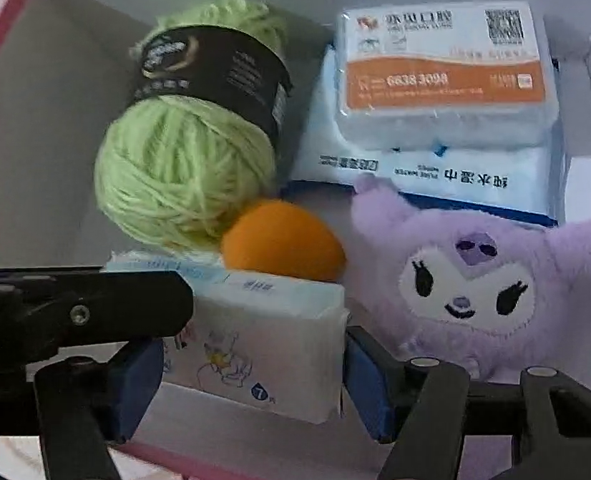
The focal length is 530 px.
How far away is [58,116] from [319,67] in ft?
0.469

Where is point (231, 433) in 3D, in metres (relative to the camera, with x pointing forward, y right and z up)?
(0.212, -0.026, -0.081)

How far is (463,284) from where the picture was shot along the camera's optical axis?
0.174 meters

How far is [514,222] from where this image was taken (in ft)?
0.609

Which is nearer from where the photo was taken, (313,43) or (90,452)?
(90,452)

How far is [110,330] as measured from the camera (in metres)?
0.097

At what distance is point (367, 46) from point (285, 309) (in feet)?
0.413

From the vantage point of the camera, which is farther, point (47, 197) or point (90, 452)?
point (47, 197)

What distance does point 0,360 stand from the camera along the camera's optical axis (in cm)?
7.2

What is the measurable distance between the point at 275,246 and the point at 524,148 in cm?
11.1

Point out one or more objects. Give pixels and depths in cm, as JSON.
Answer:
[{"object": "tissue pack", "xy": [255, 338], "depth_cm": 12.5}]

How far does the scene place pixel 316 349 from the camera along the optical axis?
121 millimetres

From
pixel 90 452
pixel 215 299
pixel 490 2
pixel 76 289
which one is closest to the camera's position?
pixel 90 452

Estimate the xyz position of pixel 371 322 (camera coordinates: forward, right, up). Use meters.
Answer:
(0.190, 0.028, -0.030)

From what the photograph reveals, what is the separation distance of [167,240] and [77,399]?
0.141 m

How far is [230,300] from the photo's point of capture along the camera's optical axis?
0.407 feet

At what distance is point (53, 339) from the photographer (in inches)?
3.22

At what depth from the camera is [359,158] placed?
0.223 m
